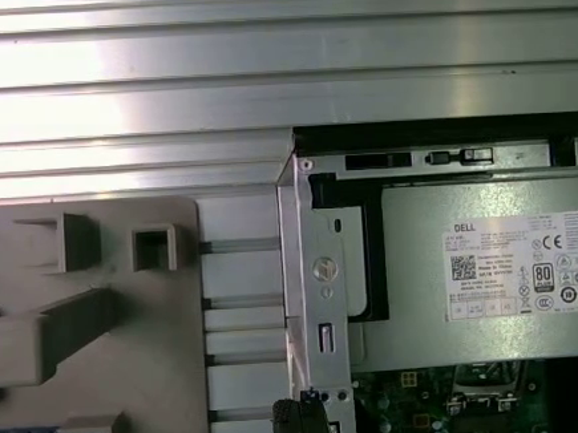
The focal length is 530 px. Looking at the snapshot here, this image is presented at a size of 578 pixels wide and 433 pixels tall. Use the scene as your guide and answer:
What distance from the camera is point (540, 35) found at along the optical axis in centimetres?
39.5

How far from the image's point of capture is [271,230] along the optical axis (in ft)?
1.24

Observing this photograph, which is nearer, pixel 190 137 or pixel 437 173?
pixel 437 173

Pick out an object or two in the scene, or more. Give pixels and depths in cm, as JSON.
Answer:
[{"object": "jig", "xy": [44, 330], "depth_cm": 22.9}, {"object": "grey box", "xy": [508, 275], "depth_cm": 22.4}]

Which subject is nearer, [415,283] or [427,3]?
[415,283]

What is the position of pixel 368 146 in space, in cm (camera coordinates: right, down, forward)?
(3.2, -2.8, 21.1)

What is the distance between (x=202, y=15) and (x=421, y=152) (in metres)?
0.24

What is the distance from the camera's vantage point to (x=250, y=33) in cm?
38.2

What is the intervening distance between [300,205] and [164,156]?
0.20 m

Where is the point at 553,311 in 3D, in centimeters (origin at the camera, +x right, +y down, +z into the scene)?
(11.2, 4.0, 22.5)

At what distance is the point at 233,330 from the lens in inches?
14.70

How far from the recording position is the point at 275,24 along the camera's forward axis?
383 millimetres

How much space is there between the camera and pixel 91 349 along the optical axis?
0.36 meters

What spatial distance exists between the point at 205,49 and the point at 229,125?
0.192ft

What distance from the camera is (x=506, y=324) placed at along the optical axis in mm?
224

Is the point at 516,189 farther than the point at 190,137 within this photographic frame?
No

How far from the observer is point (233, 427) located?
1.214 ft

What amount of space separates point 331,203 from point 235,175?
179mm
